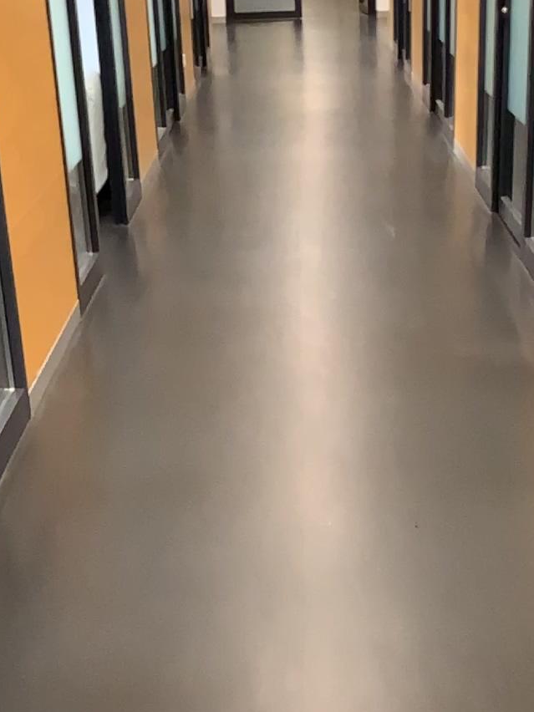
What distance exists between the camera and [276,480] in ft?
11.9

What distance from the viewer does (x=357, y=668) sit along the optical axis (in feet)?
8.87

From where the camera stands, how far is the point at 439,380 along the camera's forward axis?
4305mm

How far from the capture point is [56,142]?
4852 millimetres

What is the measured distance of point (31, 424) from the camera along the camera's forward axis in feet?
13.5

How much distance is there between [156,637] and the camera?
2.86m

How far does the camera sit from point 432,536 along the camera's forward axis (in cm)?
326

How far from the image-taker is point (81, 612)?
298 cm
